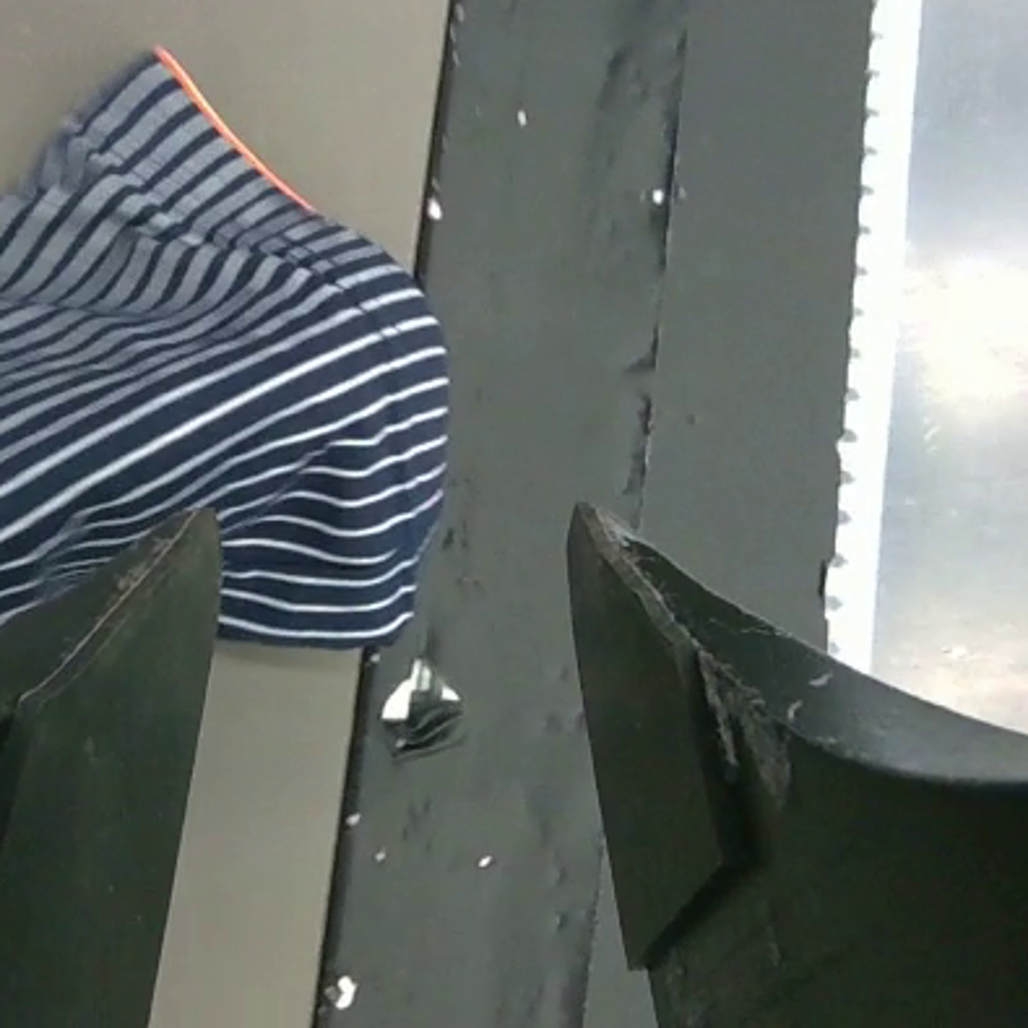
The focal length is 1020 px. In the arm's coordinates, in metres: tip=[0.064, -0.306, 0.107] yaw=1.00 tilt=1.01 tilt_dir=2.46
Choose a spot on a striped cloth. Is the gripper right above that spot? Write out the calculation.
Striped cloth: pixel (123, 344)
Where the gripper would land: (347, 538)
Gap right in the picture ≈ -0.044 m
Gap up in the picture ≈ 0.037 m
Picture right, in the arm's axes = (cos(yaw), sin(yaw)) = (cos(1.00), sin(1.00)) = (0.540, 0.841)
Picture up, in the arm's axes = (-sin(yaw), cos(yaw)) = (-0.841, 0.540)
Move = gap right · picture right + gap up · picture up = -0.044 · (0.540, 0.841) + 0.037 · (-0.841, 0.540) = (-0.055, -0.017) m
New position = tip + move = (0.064, -0.306) + (-0.055, -0.017) = (0.009, -0.323) m
Length of the move = √((-0.055)² + (-0.017)²) = 0.058 m
Lined up (within 0.02 m)? 0.058 ≥ 0.02, so no
